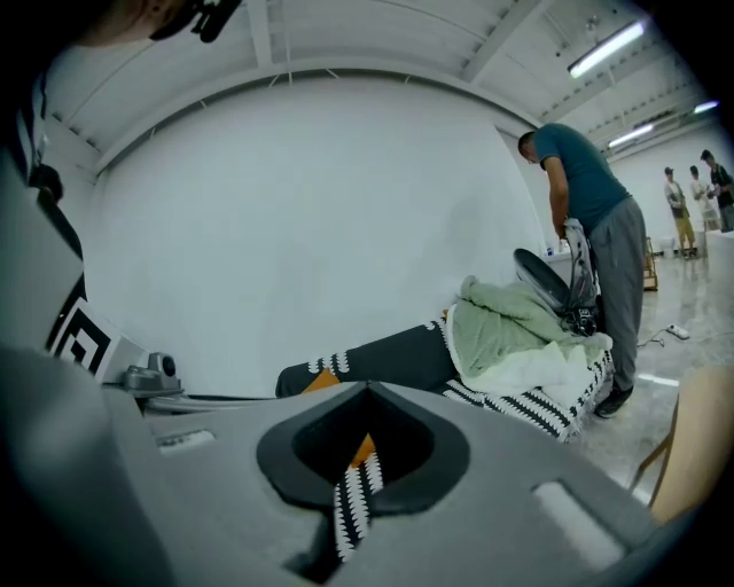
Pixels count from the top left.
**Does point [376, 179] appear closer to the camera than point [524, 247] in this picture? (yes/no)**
Yes.

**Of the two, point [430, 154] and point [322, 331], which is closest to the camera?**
That's point [322, 331].

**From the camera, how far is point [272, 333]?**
The camera is 0.735 m from point [272, 333].

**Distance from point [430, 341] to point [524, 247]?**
Just about 1.129 m.

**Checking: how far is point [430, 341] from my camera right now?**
0.791 m.

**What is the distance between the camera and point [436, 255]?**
I'd say 0.890 m.

